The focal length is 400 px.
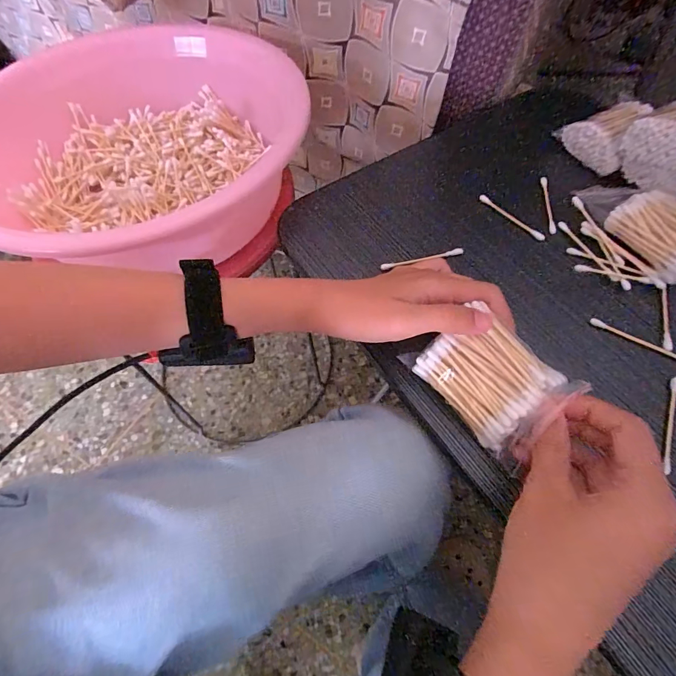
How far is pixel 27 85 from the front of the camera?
0.43 m

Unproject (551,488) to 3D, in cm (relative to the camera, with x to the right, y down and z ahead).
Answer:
(10.4, 7.3, 19.4)

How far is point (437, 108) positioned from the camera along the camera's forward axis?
0.46m

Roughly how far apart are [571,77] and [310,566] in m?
0.50

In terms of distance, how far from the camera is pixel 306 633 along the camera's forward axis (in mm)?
604

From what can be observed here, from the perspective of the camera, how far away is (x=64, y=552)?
10.44 inches

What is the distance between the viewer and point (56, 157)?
469 millimetres

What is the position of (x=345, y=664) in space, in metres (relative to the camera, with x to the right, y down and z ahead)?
(0.011, 0.476, 0.581)

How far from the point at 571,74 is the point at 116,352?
49.0 cm

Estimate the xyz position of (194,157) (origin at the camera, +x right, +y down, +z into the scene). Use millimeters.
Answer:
(-165, -207, 456)

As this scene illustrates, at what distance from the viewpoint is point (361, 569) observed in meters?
0.25

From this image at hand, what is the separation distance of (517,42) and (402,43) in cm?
11.4

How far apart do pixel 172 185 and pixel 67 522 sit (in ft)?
1.12

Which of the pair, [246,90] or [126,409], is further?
[126,409]

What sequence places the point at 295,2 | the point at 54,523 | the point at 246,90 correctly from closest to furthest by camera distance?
the point at 54,523 < the point at 295,2 < the point at 246,90

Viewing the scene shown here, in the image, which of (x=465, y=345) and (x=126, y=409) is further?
(x=126, y=409)

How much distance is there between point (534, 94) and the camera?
0.42 metres

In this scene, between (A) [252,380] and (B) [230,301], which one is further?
(A) [252,380]

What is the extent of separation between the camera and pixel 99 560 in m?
0.26

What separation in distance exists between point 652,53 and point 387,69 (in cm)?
25.3

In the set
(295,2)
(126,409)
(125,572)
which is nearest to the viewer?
(125,572)

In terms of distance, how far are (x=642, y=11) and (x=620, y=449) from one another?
0.41m

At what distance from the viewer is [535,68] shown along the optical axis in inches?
15.98
